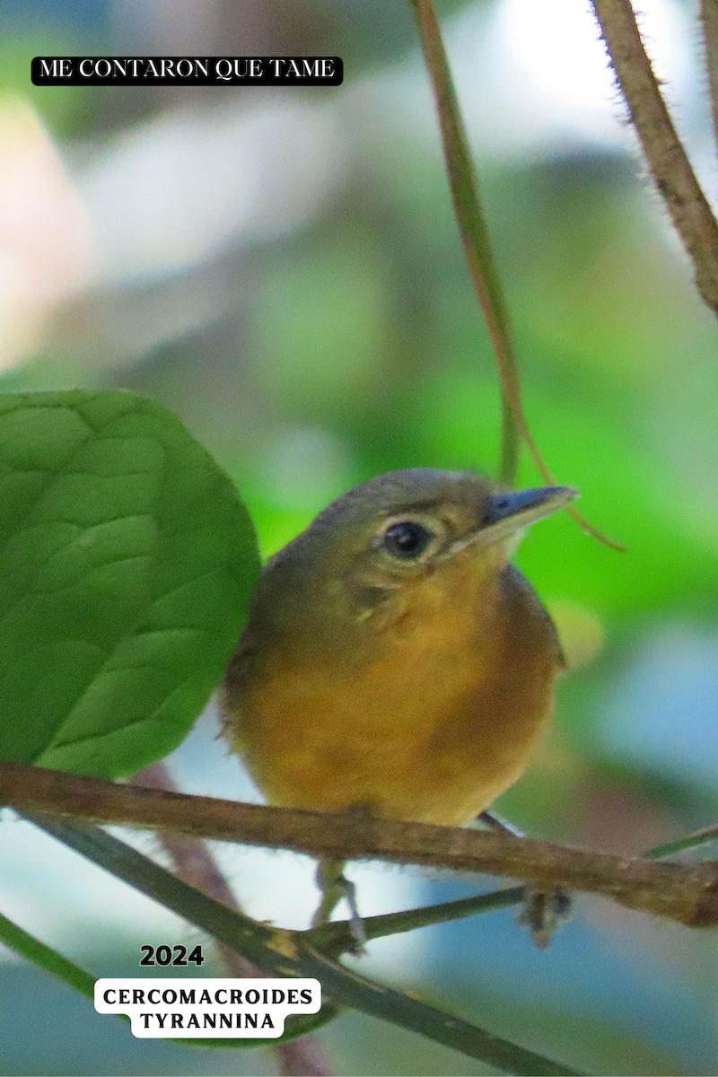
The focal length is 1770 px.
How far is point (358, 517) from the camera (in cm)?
26.9
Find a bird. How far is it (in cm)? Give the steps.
Position in the image: (398, 655)
Endpoints: (317, 923), (485, 477)
Apparent size = sqrt((485 - 317)^2 + (923 - 477)^2) = 477 px
Physical size: about 6.9 cm
Distance = focal length * physical size / apparent size = 1770 * 6.9 / 477 = 25.6 cm
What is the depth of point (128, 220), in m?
0.334
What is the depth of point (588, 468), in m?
0.341
